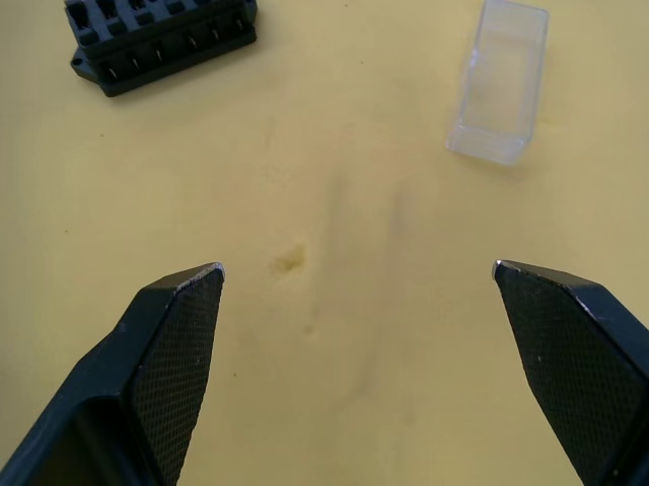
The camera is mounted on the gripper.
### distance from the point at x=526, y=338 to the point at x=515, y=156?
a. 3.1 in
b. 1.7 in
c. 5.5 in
c

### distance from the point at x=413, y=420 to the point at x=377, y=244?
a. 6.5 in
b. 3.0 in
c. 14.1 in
b

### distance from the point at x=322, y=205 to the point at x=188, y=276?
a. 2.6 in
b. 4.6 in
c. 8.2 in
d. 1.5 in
b

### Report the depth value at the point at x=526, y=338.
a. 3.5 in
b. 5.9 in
a

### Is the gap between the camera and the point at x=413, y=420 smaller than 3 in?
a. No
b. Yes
a

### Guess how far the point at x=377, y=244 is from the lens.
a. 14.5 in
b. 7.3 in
b

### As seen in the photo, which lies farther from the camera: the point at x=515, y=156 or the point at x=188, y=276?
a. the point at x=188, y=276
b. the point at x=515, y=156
b

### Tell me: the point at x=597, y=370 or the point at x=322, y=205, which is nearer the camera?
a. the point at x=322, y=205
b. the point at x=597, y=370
b

